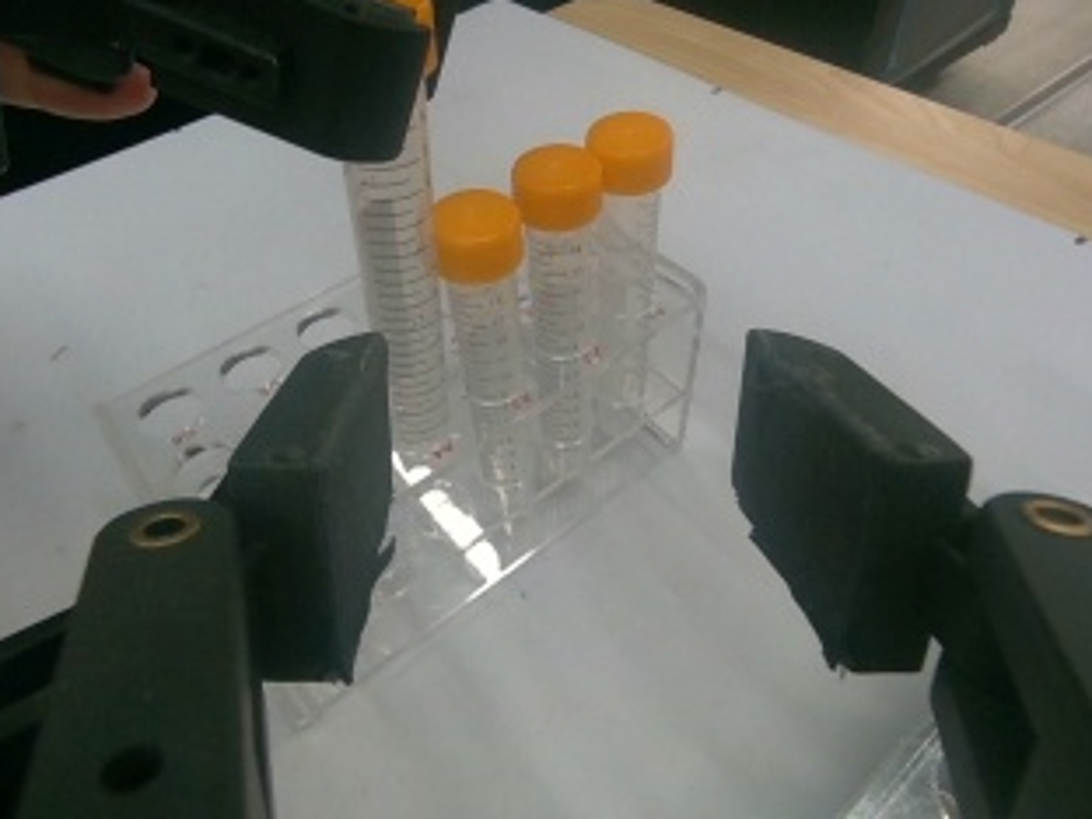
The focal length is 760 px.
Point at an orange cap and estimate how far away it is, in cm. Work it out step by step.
Pixel: (631, 141)
Edge pixels: (630, 113), (630, 194)
Size in pixels = 194 - 113 = 81 px
Physical size ≈ 2.0 cm
Depth = focal length × physical size / size in pixels = 760 × 2.0 / 81 = 18.8 cm
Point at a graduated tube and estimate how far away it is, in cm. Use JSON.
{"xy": [477, 218], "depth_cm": 16.1}
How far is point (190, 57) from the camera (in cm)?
11.1
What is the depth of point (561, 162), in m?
0.17
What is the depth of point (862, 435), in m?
0.08
